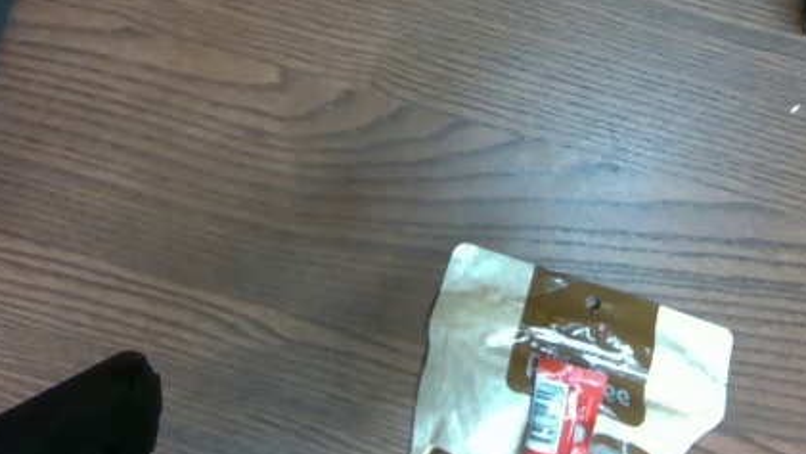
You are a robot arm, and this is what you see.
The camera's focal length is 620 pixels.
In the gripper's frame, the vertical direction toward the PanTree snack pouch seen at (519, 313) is down.
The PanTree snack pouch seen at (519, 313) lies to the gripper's right.
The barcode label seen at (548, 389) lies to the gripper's right.
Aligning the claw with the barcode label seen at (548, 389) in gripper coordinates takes 3.4 centimeters right and 16.2 centimeters down.
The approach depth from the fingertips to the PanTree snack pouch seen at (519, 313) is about 19.0 centimeters.
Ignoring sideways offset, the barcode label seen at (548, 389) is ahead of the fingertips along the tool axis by 16.0 centimeters.
